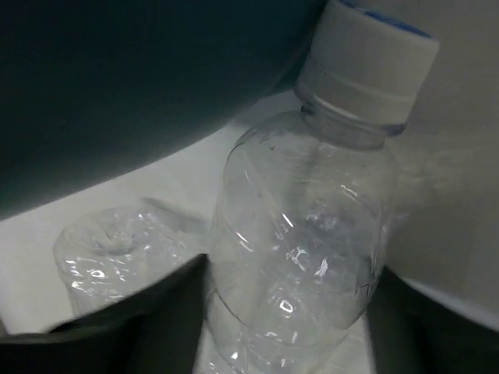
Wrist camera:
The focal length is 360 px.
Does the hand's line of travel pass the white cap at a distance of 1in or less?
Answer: nope
